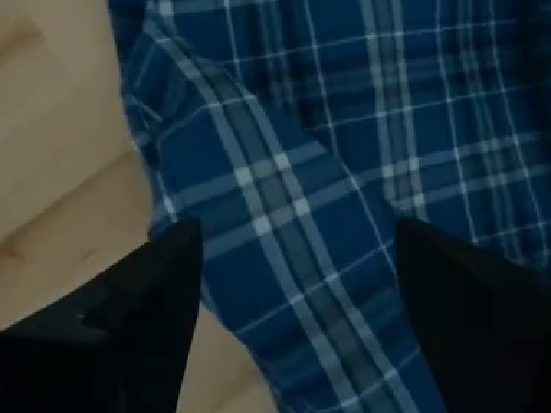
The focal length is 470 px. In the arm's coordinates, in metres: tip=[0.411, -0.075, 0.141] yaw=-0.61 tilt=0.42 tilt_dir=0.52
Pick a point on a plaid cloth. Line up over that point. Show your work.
Plaid cloth: at (403, 55)
Going straight down, the gripper lands at: (271, 224)
Error right in the image ≈ 0.071 m
Error up in the image ≈ 0.069 m
Image right, in the arm's axes = (cos(yaw), sin(yaw)) = (cos(-0.61), sin(-0.61)) = (0.820, -0.573)
Image up, in the arm's axes = (-sin(yaw), cos(yaw)) = (0.573, 0.820)
Move = error right × image right + error up × image up = 0.071 × (0.820, -0.573) + 0.069 × (0.573, 0.820) = (0.098, 0.016) m
New position = tip + move = (0.411, -0.075) + (0.098, 0.016) = (0.509, -0.059) m
Length of the move = √(0.098² + 0.016²) = 0.099 m
Already lined up (within 0.02 m)? 0.099 ≥ 0.02, so no
